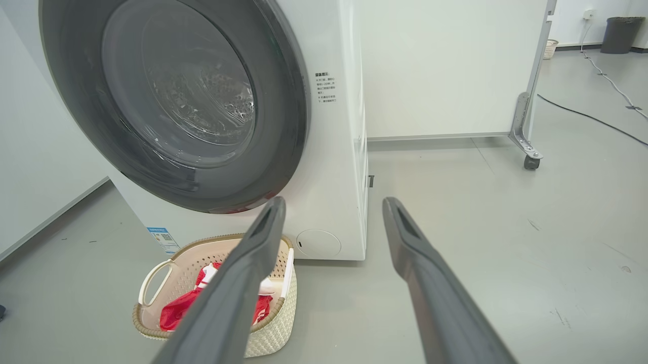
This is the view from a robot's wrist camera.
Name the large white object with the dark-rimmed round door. A washing machine
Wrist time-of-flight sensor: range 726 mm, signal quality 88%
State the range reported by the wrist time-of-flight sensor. 726 mm
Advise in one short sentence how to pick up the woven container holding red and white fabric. Grip it by its handles and keep it level so the fabric doesn't fall out.
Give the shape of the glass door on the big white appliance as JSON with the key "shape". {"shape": "round"}
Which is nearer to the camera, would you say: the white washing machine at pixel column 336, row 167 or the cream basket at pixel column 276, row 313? the cream basket
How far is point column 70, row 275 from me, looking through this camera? 0.719 metres
